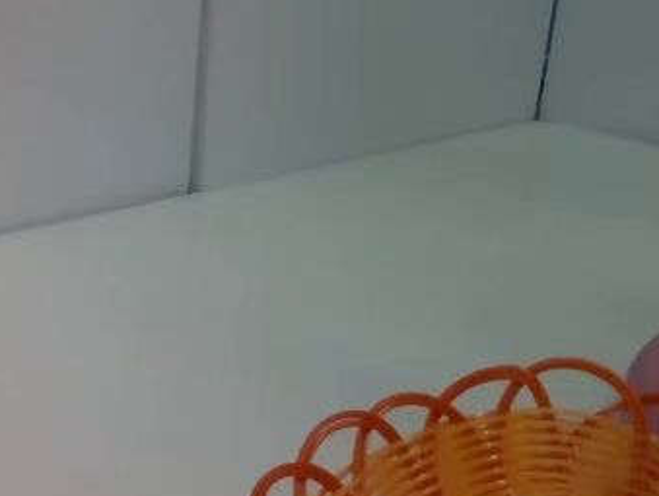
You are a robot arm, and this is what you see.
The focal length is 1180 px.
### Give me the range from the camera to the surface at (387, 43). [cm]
Close to 77.4 centimetres.

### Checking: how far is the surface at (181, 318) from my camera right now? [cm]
Roughly 50.4 centimetres.

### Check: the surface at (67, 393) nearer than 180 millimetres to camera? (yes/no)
No.

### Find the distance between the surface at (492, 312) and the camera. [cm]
The surface at (492, 312) sits about 54.5 centimetres away.

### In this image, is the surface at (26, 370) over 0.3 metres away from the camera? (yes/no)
Yes.

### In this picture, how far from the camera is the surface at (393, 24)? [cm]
Close to 77.3 centimetres.

